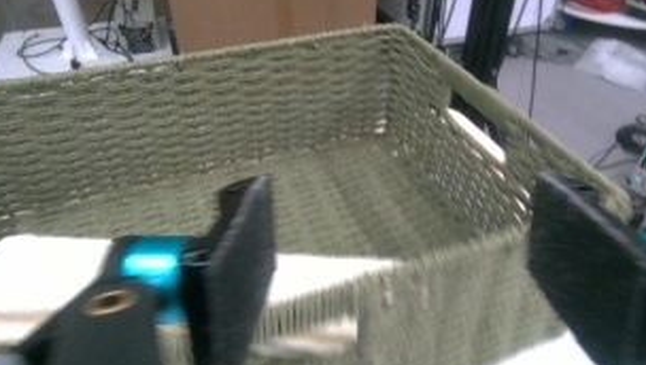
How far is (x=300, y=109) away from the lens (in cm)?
42.6

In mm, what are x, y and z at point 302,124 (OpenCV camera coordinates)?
(-18, -55, 439)

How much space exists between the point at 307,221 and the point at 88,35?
188.0 cm

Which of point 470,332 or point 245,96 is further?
point 245,96

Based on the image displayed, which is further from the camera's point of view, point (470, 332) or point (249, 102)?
point (249, 102)

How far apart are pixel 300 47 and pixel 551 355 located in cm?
30.0

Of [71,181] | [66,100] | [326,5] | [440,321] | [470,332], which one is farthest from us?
[326,5]

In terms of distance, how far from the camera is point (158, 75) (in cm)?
36.4

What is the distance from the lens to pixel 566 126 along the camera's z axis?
173.2 centimetres

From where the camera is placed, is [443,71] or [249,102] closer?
[443,71]

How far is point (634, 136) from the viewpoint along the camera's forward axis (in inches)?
63.36

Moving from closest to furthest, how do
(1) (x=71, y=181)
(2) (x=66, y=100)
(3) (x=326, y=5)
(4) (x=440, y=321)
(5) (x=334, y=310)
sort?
1. (5) (x=334, y=310)
2. (4) (x=440, y=321)
3. (2) (x=66, y=100)
4. (1) (x=71, y=181)
5. (3) (x=326, y=5)

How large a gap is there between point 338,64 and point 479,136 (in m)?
0.141

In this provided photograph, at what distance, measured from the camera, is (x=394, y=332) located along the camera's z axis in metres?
0.214

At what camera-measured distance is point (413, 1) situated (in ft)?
6.590

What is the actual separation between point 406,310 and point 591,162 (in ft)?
5.319

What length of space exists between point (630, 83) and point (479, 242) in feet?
7.362

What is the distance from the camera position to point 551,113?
71.06 inches

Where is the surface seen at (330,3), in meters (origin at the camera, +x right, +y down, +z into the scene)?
(0.030, -0.667, 1.727)

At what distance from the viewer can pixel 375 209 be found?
1.282ft

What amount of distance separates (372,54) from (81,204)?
11.15 inches

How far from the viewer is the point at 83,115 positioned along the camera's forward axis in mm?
363

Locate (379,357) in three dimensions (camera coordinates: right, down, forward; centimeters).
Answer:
(2.8, 8.6, 22.4)
